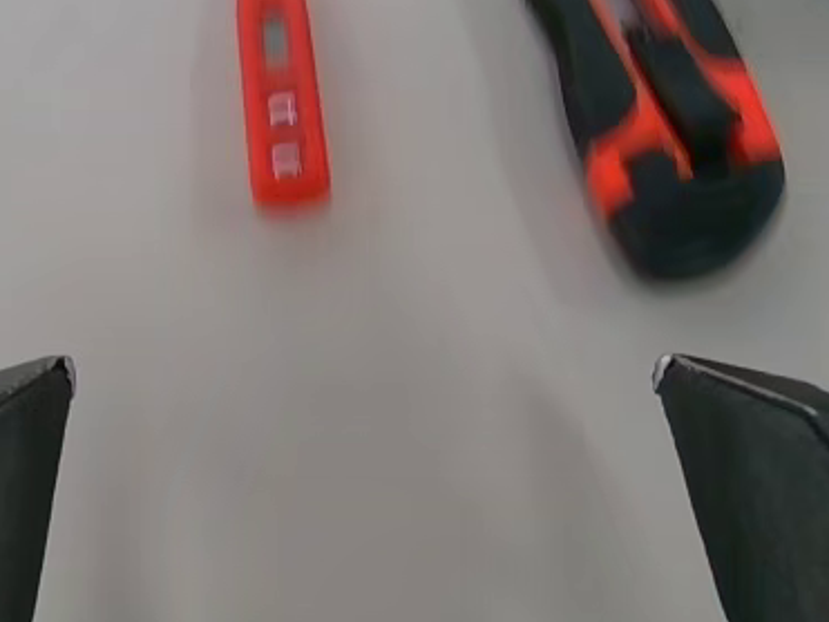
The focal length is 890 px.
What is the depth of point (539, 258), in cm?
18.0
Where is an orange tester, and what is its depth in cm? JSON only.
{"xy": [289, 173], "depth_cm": 18.5}
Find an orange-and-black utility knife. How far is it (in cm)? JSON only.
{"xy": [666, 117], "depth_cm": 17.7}
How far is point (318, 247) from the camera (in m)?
0.186
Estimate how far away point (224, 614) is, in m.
0.158
